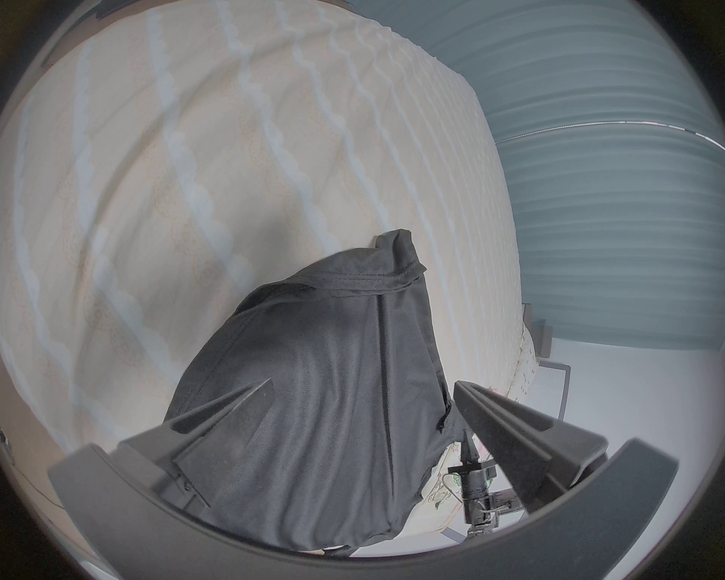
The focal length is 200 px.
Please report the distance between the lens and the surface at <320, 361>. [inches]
I'd say 6.3 inches.
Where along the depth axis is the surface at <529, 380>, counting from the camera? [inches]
The camera is 42.9 inches from the surface at <529, 380>.
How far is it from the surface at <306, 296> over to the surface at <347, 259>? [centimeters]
Around 4.8 centimeters.
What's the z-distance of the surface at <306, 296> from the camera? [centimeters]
About 14.6 centimeters from the camera.
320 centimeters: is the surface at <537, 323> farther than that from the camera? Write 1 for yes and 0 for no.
0
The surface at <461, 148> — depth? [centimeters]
Approximately 37.2 centimeters.
